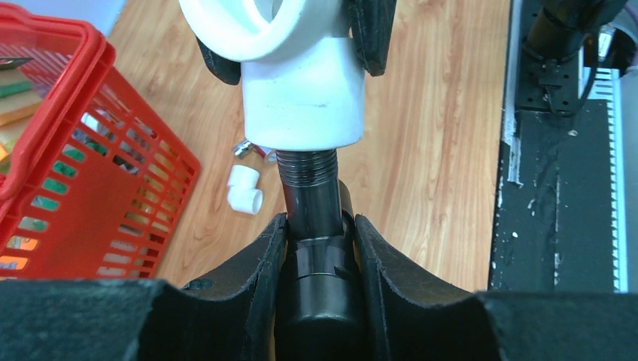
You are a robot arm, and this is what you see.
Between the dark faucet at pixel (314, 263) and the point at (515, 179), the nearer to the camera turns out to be the dark faucet at pixel (314, 263).
